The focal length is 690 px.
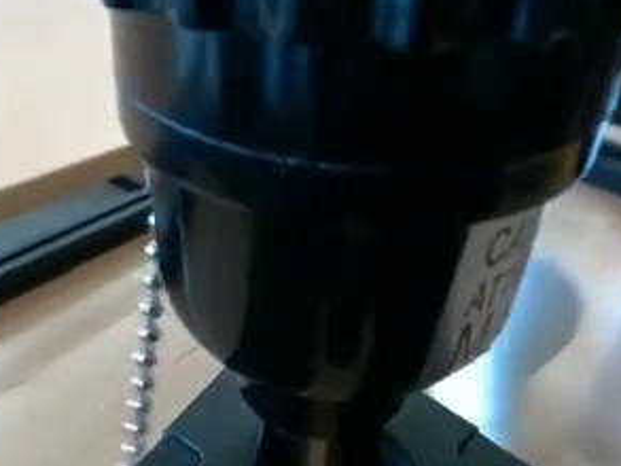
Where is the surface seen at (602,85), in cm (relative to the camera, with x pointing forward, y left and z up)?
(6.4, -2.6, 1.3)

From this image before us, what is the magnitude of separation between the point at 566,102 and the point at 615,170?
59.7 cm

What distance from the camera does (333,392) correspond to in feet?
0.232

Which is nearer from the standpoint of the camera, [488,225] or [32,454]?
[488,225]

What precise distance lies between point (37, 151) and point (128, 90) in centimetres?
55.2

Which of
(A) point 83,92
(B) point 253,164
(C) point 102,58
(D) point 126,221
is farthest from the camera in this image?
(C) point 102,58

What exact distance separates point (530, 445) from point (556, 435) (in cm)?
1.7

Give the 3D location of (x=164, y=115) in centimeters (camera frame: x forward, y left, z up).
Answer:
(6.3, 1.4, 1.1)

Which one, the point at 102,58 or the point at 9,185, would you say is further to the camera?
the point at 102,58

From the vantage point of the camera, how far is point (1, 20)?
2.904 feet

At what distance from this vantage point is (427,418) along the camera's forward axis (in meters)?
0.079

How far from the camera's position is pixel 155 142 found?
0.213 feet

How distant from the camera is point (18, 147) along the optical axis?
1.879 feet

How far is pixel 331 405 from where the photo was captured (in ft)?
0.240

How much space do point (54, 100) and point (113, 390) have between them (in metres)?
0.439

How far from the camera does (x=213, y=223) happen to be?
6.6cm

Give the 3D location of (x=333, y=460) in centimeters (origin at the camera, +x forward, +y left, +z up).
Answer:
(7.9, -0.2, -2.6)

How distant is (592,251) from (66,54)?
61.1cm

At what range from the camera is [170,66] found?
0.060 metres

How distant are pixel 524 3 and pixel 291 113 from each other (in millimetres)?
19

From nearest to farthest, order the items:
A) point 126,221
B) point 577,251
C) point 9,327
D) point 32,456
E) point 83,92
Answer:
1. point 32,456
2. point 9,327
3. point 126,221
4. point 577,251
5. point 83,92

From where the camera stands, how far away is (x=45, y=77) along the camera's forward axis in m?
0.728

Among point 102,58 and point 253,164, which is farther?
point 102,58
